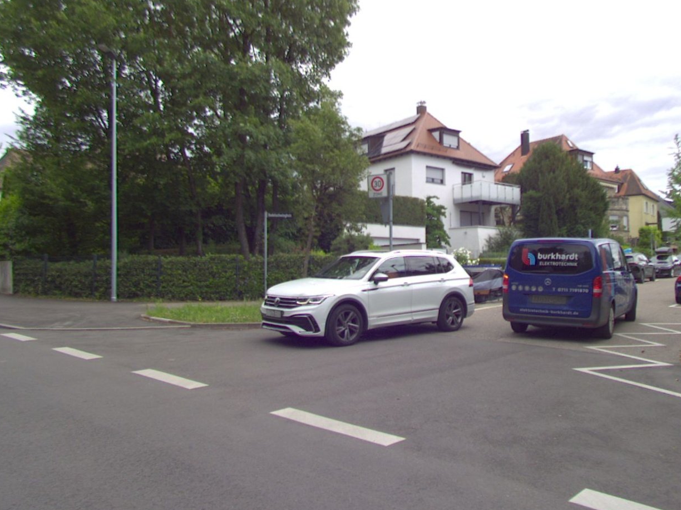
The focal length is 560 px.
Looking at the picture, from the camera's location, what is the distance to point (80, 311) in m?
16.0

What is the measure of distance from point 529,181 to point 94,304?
32.8 meters

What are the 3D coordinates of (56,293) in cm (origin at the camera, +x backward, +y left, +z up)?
(-2057, 997, -132)

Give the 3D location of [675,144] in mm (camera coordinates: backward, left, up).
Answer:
(-61866, -39283, 12604)

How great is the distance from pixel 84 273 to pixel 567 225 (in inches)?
1302

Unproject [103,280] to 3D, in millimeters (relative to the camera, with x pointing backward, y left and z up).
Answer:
(-19478, 7918, -831)

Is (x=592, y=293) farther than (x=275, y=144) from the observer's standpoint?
No

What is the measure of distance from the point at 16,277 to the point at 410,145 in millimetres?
25869

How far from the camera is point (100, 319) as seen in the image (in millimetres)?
14208

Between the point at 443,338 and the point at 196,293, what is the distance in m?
10.8

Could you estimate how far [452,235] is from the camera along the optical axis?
4006cm

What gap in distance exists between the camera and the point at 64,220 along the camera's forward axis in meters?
21.9

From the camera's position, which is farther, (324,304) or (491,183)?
(491,183)

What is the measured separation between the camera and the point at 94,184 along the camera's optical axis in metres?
20.6

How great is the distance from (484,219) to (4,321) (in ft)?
115

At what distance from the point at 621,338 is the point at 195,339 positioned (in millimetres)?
8073

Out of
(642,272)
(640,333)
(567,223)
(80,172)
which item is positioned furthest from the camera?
(567,223)

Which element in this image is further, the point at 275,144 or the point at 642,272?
the point at 275,144

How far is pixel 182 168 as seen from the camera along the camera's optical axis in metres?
25.0

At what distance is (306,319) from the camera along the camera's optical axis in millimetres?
9183

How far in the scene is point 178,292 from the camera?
61.9ft

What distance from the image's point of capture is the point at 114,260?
22.7 m

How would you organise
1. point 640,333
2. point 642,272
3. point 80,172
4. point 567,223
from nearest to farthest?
point 640,333 < point 642,272 < point 80,172 < point 567,223
